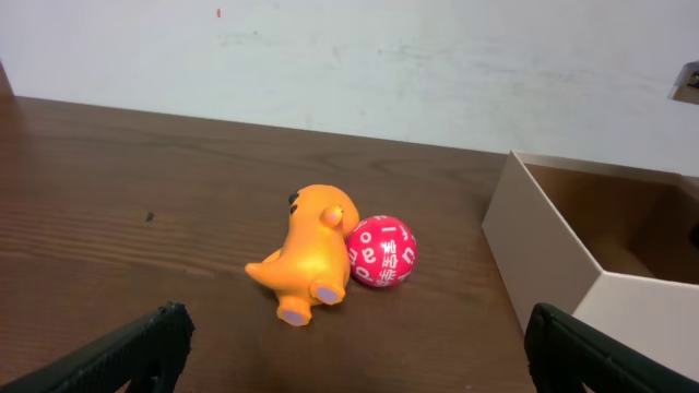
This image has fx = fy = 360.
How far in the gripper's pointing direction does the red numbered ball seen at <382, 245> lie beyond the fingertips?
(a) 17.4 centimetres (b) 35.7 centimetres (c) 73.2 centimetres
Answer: a
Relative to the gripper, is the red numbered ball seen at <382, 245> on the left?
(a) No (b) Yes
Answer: a
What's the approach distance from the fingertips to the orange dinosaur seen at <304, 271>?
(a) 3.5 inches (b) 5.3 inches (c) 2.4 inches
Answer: b
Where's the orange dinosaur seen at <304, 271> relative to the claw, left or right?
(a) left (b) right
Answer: a
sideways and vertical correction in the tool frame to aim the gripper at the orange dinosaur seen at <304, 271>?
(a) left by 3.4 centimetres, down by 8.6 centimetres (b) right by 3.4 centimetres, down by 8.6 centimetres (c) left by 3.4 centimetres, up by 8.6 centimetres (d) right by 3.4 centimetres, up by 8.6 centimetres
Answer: a
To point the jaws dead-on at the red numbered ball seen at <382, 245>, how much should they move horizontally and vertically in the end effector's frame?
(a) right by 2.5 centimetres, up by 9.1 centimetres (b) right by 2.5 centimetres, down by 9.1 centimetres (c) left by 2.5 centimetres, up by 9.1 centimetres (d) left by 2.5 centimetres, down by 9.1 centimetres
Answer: b
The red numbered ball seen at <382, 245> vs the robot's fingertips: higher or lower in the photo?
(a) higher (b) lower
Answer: a
